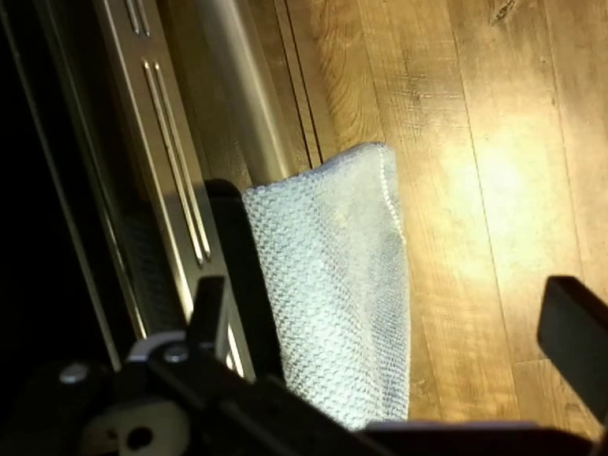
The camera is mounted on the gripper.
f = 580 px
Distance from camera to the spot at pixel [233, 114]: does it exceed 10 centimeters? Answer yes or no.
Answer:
Yes.
